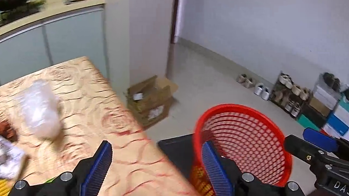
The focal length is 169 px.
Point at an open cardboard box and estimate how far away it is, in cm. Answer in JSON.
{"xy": [153, 98], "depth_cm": 103.4}
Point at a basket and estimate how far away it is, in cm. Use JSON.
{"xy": [244, 136], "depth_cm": 35.5}
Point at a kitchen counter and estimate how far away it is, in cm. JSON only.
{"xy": [27, 22], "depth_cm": 61.5}
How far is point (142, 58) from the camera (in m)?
0.986
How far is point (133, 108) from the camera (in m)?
1.040
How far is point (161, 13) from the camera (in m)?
0.872
